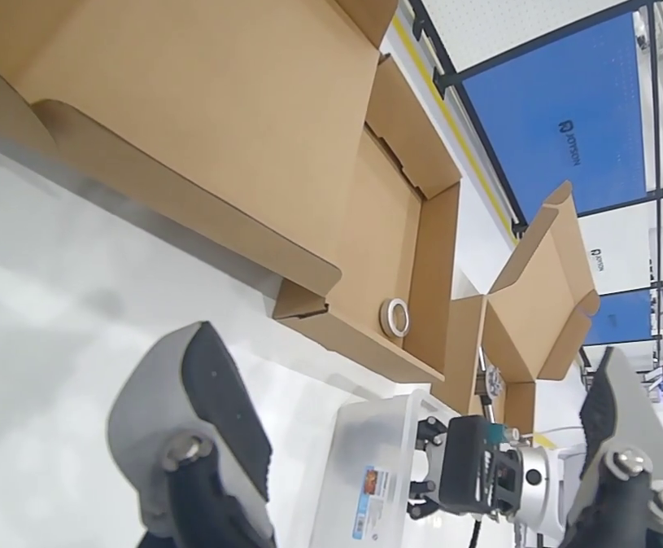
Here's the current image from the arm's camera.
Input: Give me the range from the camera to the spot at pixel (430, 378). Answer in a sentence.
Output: Measured from the camera, the spot at pixel (430, 378) is 42.9 cm away.
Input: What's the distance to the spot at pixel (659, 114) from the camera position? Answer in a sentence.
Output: Seen from the camera, the spot at pixel (659, 114) lies at a depth of 203.3 cm.
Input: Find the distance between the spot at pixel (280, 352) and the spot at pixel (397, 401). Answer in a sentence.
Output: A string stretched from the spot at pixel (280, 352) to the spot at pixel (397, 401) would measure 11.5 cm.
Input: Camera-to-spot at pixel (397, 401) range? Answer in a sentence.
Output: The spot at pixel (397, 401) appears at a camera distance of 34.2 cm.
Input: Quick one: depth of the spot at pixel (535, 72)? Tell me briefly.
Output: The spot at pixel (535, 72) sits 216.3 cm from the camera.
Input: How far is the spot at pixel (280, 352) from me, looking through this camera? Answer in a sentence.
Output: The z-distance from the camera to the spot at pixel (280, 352) is 36.0 cm.
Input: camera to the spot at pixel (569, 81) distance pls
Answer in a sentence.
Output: The range from the camera to the spot at pixel (569, 81) is 213.4 cm.
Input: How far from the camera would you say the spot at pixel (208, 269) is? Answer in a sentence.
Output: The camera is separated from the spot at pixel (208, 269) by 32.6 cm.
